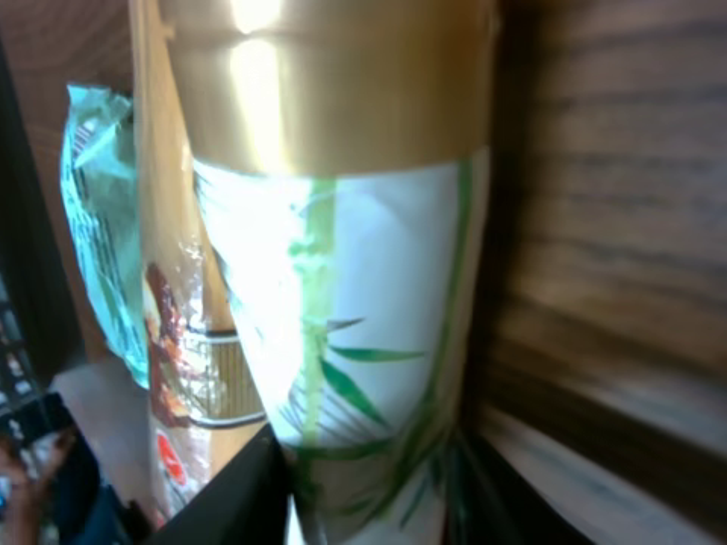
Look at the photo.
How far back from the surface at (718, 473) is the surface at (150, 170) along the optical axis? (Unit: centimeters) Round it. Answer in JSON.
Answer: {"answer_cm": 4}
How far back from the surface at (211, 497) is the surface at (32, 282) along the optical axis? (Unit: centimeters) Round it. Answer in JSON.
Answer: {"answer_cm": 38}
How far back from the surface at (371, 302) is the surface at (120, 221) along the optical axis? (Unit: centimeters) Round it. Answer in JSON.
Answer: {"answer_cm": 13}
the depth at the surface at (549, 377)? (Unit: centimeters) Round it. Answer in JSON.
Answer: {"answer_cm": 9}
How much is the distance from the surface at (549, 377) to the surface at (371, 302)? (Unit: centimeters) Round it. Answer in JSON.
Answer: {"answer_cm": 4}
